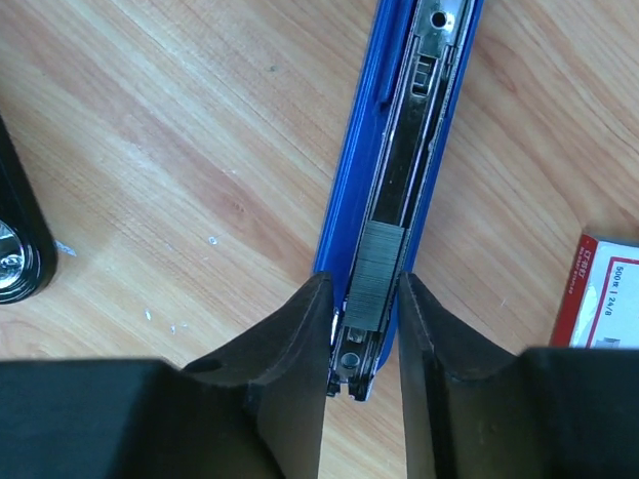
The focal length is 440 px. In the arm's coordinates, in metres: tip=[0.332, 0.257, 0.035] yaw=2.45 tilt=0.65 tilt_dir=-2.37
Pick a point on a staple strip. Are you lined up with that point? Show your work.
Staple strip: at (376, 275)
Going straight down, the gripper lands at: (346, 283)
Offset right in the picture ≈ 0.009 m
Offset up in the picture ≈ 0.006 m
Picture right, in the arm's axes = (cos(yaw), sin(yaw)) = (cos(2.45), sin(2.45)) = (-0.770, 0.638)
Picture up, in the arm's axes = (-sin(yaw), cos(yaw)) = (-0.638, -0.770)
Move = offset right × picture right + offset up × picture up = 0.009 × (-0.770, 0.638) + 0.006 × (-0.638, -0.770) = (-0.011, 0.001) m
Goal = tip + move = (0.332, 0.257) + (-0.011, 0.001) = (0.321, 0.258) m
Distance to move = √((-0.011)² + 0.001²) = 0.011 m
Lined up (within 0.02 m)? 0.011 < 0.02, so yes
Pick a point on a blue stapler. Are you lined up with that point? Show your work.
Blue stapler: at (400, 141)
Going straight down, the gripper lands at: (346, 283)
Offset right in the picture ≈ 0.016 m
Offset up in the picture ≈ 0.047 m
Picture right, in the arm's axes = (cos(yaw), sin(yaw)) = (cos(2.45), sin(2.45)) = (-0.770, 0.638)
Picture up, in the arm's axes = (-sin(yaw), cos(yaw)) = (-0.638, -0.770)
Move = offset right × picture right + offset up × picture up = 0.016 × (-0.770, 0.638) + 0.047 × (-0.638, -0.770) = (-0.042, -0.026) m
Goal = tip + move = (0.332, 0.257) + (-0.042, -0.026) = (0.290, 0.231) m
Distance to move = √((-0.042)² + (-0.026)²) = 0.049 m
Lined up (within 0.02 m)? 0.049 ≥ 0.02, so no
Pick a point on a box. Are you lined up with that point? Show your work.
Box: at (623, 294)
Going straight down, the gripper lands at: (346, 283)
Offset right in the picture ≈ 0.103 m
Offset up in the picture ≈ -0.010 m
Picture right, in the arm's axes = (cos(yaw), sin(yaw)) = (cos(2.45), sin(2.45)) = (-0.770, 0.638)
Picture up, in the arm's axes = (-sin(yaw), cos(yaw)) = (-0.638, -0.770)
Move = offset right × picture right + offset up × picture up = 0.103 × (-0.770, 0.638) + (-0.010) × (-0.638, -0.770) = (-0.073, 0.073) m
Goal = tip + move = (0.332, 0.257) + (-0.073, 0.073) = (0.259, 0.330) m
Distance to move = √((-0.073)² + 0.073²) = 0.103 m
Lined up (within 0.02 m)? 0.103 ≥ 0.02, so no
